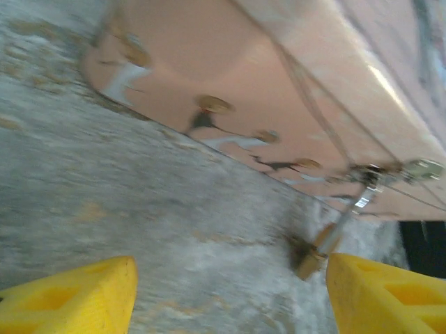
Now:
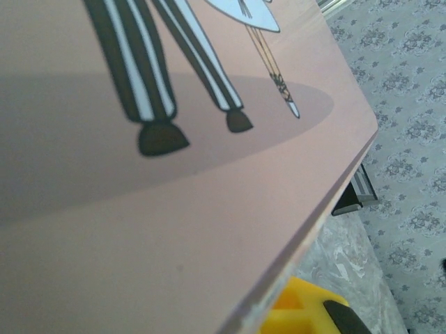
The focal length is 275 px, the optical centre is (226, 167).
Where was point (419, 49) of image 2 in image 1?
out of view
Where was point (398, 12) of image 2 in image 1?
out of view
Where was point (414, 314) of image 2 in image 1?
out of view
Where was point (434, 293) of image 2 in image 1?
out of view
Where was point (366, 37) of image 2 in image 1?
out of view
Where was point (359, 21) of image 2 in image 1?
out of view
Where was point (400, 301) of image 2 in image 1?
out of view
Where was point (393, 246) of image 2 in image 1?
out of view
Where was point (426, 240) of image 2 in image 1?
out of view
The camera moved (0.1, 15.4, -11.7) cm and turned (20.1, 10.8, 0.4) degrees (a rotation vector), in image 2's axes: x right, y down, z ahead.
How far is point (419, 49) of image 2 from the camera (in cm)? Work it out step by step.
Match in image 1: out of view, so can't triangulate
Depth ≈ 55.8 cm
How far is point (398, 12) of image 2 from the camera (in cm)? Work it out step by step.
Match in image 1: out of view, so can't triangulate
Depth ≈ 57.9 cm
